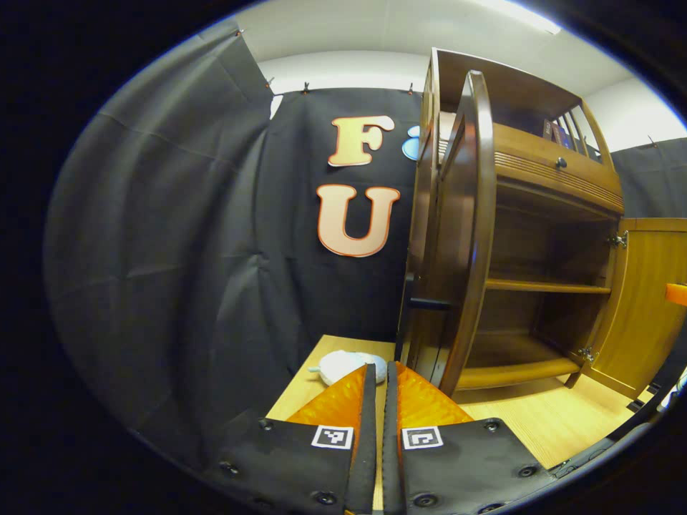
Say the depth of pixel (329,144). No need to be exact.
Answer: Roughly 92 centimetres.
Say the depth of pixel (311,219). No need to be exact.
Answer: Roughly 96 centimetres.
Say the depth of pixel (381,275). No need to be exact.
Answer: Roughly 90 centimetres.
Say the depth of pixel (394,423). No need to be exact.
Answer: Roughly 6 centimetres.
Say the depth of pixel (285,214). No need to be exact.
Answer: Roughly 98 centimetres.
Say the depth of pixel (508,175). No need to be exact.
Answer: Roughly 32 centimetres.
